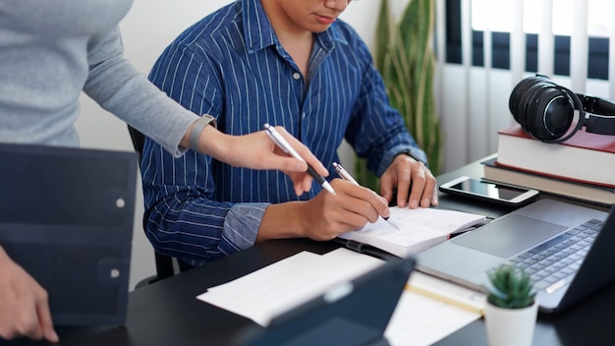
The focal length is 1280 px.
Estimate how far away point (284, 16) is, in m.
2.008
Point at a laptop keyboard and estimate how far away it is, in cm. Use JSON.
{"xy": [558, 257], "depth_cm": 159.3}
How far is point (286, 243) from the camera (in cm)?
171.1
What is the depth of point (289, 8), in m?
1.953
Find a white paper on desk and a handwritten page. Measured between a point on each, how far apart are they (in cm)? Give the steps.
White paper on desk: pixel (287, 283), depth: about 155.5 cm
Handwritten page: pixel (414, 230), depth: about 170.6 cm
Difference in the image plane: about 17.6 cm
Depth difference = 170.6 - 155.5 = 15.1 cm
Total distance = sqrt(difference in the image plane^2 + depth difference^2) = sqrt(17.6^2 + 15.1^2) = 23.2 cm
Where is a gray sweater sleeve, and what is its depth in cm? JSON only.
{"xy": [134, 94], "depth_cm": 166.3}
